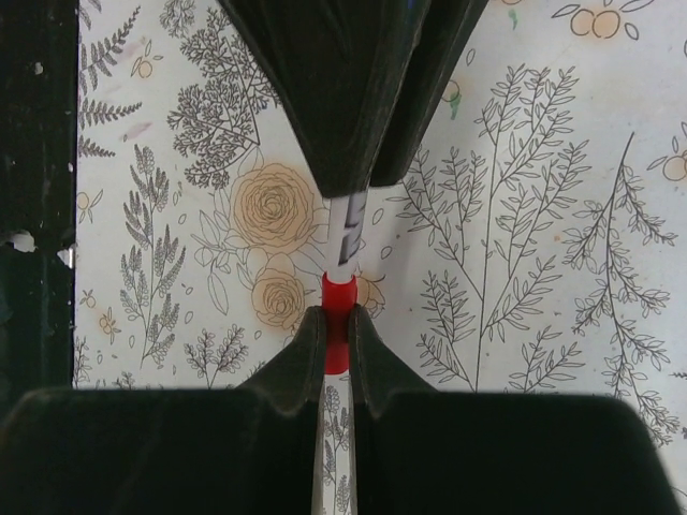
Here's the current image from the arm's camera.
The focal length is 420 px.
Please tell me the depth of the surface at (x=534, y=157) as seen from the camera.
Around 161 mm.

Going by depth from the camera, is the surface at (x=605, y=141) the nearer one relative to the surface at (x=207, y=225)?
Yes.

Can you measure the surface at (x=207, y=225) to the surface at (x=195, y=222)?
Straight line: 6 mm.

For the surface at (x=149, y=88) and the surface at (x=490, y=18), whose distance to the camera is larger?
The more distant is the surface at (x=149, y=88).

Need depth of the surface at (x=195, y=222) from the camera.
Estimated at 198 mm.

